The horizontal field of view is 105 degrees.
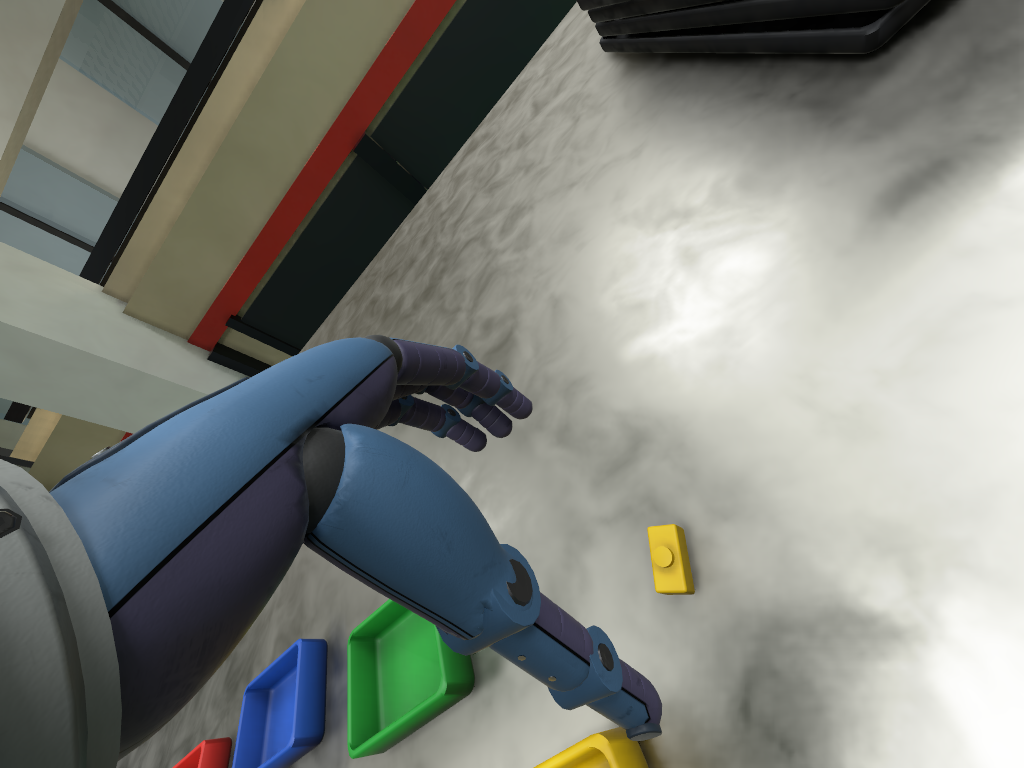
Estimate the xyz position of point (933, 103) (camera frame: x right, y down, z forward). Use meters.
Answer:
(0.295, -0.196, 0.275)

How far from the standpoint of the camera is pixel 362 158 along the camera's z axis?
6.330 feet

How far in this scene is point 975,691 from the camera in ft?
0.539

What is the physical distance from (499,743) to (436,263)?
69.3 cm

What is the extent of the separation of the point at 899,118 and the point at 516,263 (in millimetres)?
387

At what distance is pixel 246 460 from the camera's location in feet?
0.221

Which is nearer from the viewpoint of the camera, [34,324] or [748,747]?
[748,747]

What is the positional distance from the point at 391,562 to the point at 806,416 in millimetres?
266

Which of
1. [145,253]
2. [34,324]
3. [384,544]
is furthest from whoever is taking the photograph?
[145,253]

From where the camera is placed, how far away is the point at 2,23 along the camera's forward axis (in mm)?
2092

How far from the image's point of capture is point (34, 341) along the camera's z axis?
5.712 feet

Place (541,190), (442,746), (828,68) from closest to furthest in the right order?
(442,746)
(828,68)
(541,190)

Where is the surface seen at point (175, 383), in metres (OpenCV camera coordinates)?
(-1.752, -0.003, 2.049)

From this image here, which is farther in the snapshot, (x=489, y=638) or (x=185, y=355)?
(x=185, y=355)

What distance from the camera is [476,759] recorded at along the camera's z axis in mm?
292

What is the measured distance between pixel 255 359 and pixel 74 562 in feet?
9.537

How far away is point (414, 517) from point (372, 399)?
3.7 cm

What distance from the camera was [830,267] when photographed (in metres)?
0.274

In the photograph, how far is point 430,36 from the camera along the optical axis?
5.872 feet

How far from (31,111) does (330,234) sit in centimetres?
211.8

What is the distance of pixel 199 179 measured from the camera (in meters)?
1.944

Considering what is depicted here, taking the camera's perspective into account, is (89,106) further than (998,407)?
Yes

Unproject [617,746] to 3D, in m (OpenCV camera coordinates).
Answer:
(0.058, 0.198, 0.215)
